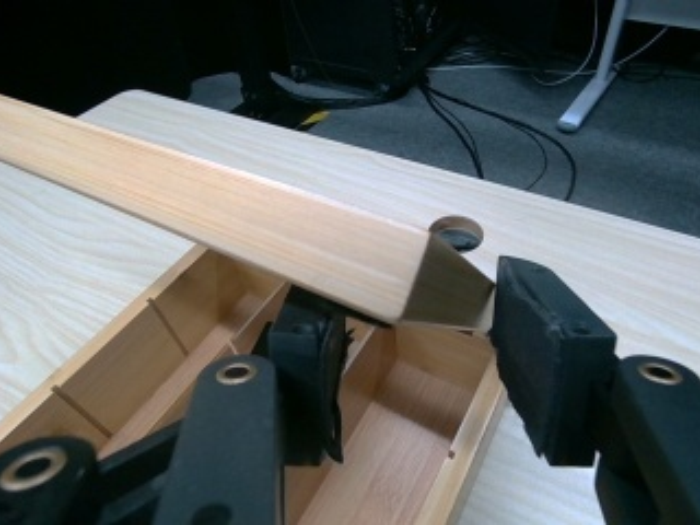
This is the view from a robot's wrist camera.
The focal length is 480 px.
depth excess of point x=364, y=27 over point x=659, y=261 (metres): 1.27
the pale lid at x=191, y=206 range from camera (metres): 0.09
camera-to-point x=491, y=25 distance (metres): 1.83
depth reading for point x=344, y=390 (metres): 0.28
